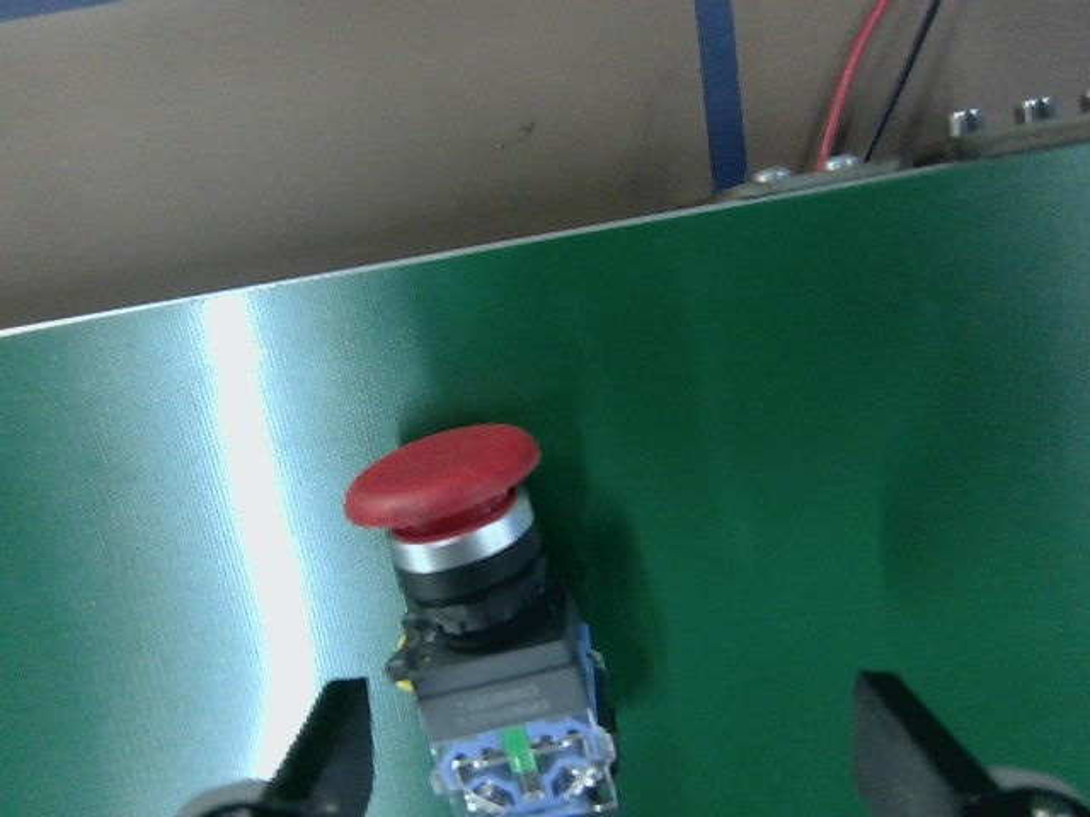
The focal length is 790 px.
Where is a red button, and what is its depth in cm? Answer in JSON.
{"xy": [445, 484], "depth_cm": 14.5}
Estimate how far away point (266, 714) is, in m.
0.19
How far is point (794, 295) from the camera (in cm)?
16.5
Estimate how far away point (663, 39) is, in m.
0.22
